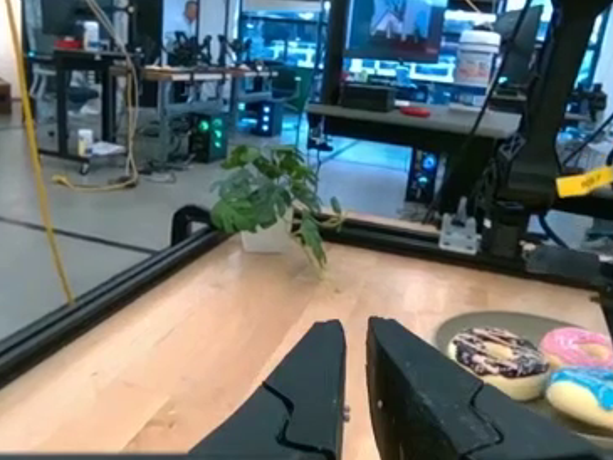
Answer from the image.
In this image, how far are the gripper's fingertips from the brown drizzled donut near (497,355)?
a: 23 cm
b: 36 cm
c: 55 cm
b
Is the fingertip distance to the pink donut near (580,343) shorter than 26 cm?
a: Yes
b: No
b
